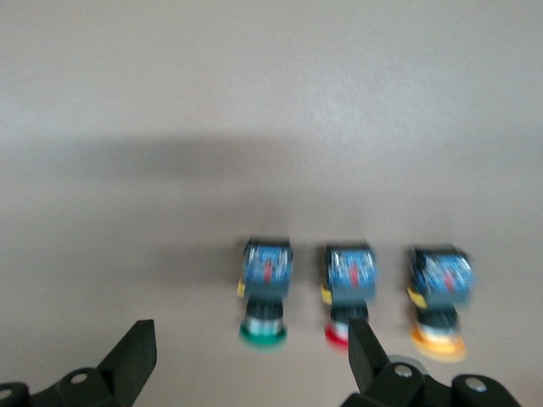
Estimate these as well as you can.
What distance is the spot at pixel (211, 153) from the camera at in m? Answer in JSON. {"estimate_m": 0.243}
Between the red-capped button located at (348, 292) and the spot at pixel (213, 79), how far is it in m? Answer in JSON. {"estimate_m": 0.180}
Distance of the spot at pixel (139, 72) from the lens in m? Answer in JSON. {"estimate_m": 0.231}
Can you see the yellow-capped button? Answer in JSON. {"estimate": true}
